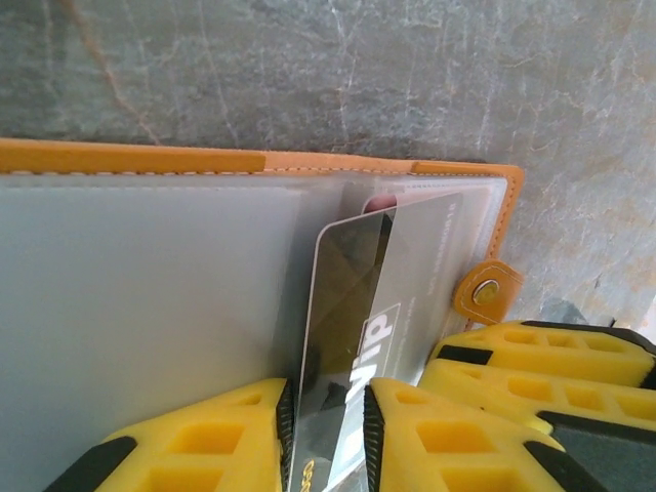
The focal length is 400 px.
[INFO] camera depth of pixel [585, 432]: 9 centimeters
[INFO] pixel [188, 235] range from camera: 7 centimeters
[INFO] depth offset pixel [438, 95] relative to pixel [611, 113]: -9 centimeters
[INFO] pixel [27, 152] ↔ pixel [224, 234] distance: 3 centimeters
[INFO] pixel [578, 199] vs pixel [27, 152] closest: pixel [27, 152]
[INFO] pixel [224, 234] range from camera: 7 centimeters
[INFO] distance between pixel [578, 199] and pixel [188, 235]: 20 centimeters
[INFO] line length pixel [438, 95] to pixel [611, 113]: 14 centimeters
